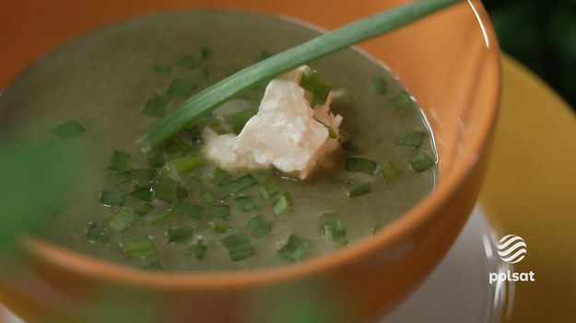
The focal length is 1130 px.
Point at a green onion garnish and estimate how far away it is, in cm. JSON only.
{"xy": [314, 86], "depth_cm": 29.4}
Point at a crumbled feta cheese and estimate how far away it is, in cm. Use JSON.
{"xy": [278, 132], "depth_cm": 28.9}
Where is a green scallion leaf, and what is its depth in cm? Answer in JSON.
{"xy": [138, 247], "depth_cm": 27.4}
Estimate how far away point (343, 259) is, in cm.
23.0
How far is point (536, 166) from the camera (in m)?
0.323
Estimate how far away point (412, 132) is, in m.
0.315
